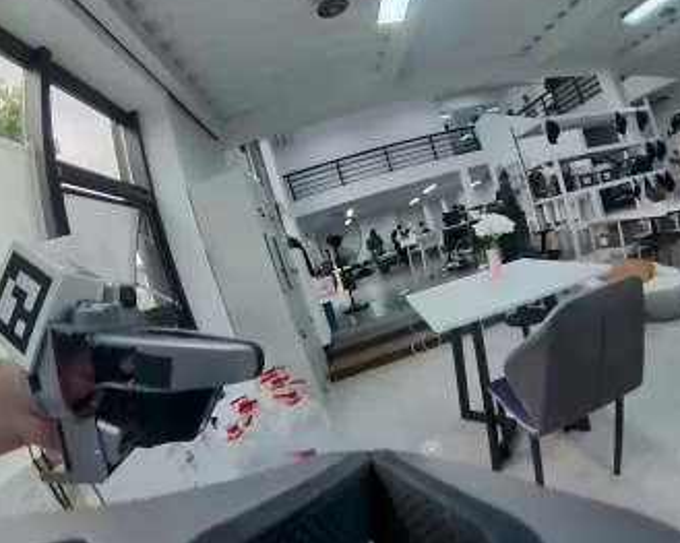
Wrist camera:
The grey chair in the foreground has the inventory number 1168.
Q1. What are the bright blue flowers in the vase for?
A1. The flowers are white, not blue; their purpose isn't shown.

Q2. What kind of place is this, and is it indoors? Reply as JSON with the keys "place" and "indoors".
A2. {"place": "open office or workspace", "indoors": true}

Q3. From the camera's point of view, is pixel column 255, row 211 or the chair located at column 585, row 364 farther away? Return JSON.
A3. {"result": "pixel column 255, row 211"}

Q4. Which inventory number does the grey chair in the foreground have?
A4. The grey chair's inventory number is 1168.

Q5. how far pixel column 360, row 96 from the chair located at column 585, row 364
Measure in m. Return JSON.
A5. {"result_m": 3.38}

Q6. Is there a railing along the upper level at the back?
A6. Yes, a dark one.

